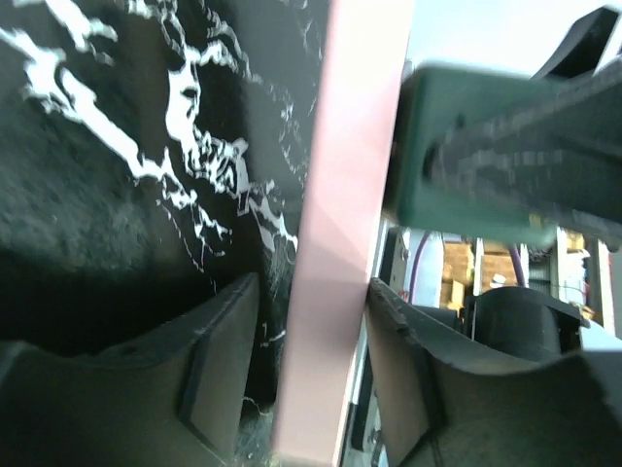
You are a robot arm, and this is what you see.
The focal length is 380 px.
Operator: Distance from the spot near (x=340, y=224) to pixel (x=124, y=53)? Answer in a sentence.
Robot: They're about 0.07 m apart.
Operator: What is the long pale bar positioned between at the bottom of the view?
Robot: The two dark gripper fingers
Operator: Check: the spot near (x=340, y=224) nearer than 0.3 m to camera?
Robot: yes
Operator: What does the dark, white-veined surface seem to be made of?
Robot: It looks like marble or a marble-patterned material.
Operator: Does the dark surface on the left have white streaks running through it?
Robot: Yes, it has white, vein-like streaks.
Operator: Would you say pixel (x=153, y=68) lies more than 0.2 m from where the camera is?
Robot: no
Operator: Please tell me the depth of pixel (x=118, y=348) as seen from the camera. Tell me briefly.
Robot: About 0.08 m.
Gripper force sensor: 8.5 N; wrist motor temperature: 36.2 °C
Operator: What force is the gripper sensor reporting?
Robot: The gripper force sensor reports 8.5 N.
